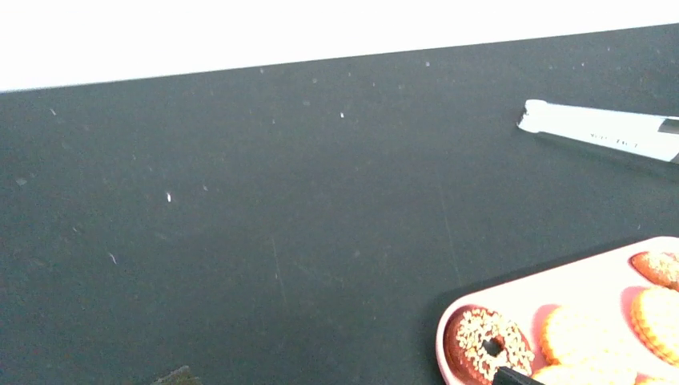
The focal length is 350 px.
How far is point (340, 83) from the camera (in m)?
0.385
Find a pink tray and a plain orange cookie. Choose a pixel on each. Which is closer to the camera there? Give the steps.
Pink tray: pixel (604, 276), depth: about 22.8 cm
Plain orange cookie: pixel (656, 301), depth: about 20.7 cm
Depths: 20.7 < 22.8
Closer: plain orange cookie
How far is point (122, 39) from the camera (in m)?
0.372
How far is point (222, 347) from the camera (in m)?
0.191
